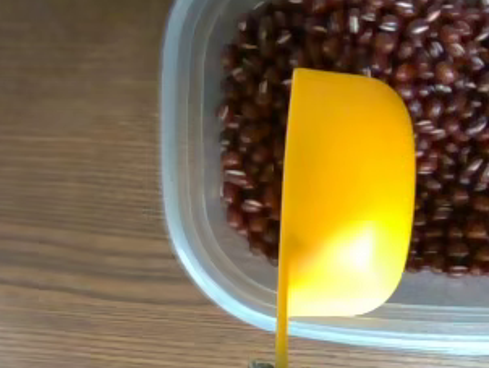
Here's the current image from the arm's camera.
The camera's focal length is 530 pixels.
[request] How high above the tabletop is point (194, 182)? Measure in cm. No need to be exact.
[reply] Approximately 7 cm.
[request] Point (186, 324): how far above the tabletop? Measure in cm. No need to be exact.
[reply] Approximately 0 cm.
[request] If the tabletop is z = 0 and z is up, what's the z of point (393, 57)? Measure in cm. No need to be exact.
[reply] Approximately 4 cm.
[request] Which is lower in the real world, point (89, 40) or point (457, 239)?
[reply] Point (89, 40).
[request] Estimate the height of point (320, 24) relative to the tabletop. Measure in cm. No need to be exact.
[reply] Approximately 5 cm.
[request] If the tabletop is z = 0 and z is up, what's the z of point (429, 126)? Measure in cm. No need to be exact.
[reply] Approximately 4 cm.
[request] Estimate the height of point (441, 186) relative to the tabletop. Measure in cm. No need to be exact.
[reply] Approximately 3 cm.
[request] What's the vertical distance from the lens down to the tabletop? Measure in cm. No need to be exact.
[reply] Approximately 22 cm.
